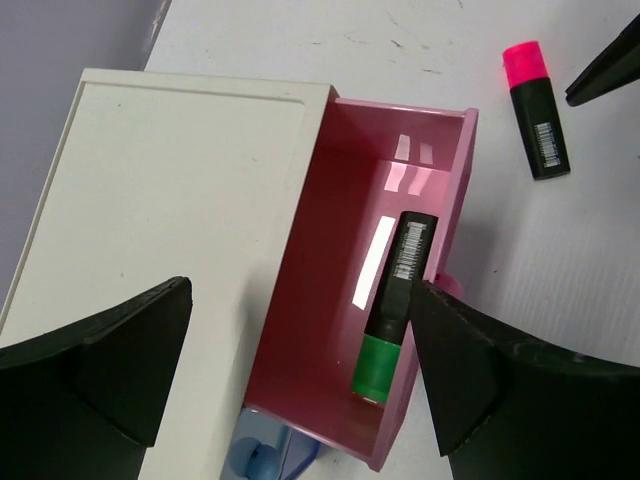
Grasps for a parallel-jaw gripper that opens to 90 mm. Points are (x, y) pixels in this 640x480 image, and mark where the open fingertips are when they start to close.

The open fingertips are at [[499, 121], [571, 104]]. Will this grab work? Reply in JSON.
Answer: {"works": true}

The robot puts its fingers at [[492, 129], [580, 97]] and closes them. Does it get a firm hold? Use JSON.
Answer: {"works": true}

